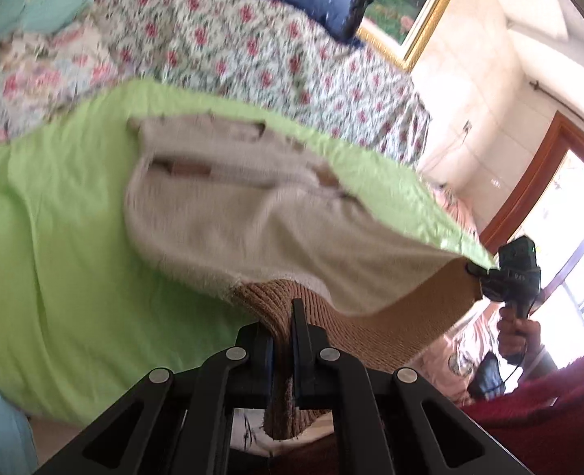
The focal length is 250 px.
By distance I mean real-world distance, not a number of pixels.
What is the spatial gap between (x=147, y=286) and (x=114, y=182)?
0.533 ft

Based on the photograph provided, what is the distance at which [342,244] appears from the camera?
0.376 metres

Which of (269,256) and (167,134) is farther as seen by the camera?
(167,134)

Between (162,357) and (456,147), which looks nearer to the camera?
(162,357)

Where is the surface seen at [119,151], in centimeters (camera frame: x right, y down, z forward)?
(-26.4, -13.4, 30.4)

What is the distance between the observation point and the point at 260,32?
525mm

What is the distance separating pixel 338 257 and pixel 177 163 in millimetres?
275

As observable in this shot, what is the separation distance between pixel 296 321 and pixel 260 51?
0.741 m

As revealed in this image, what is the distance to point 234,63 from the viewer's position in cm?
57.4

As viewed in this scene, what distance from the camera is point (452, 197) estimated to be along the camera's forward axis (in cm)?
165.9

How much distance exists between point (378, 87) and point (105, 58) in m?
0.948

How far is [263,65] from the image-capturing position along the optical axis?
2.021 feet

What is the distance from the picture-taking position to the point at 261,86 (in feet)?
2.183

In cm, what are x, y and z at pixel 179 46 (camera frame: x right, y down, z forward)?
(-29.0, -50.9, 47.3)

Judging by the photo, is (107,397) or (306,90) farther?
(306,90)

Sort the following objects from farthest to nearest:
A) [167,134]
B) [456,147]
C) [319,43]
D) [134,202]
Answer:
[456,147] → [319,43] → [167,134] → [134,202]

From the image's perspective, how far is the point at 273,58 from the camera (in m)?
0.604

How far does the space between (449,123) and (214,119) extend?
1.534 meters

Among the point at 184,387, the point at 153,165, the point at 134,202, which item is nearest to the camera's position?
the point at 184,387

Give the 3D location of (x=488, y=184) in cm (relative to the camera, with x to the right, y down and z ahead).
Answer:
(173.1, -46.5, 166.7)

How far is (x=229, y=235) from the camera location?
0.283 metres

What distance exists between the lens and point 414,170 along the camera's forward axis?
1.144 metres

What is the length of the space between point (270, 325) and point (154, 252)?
166 millimetres
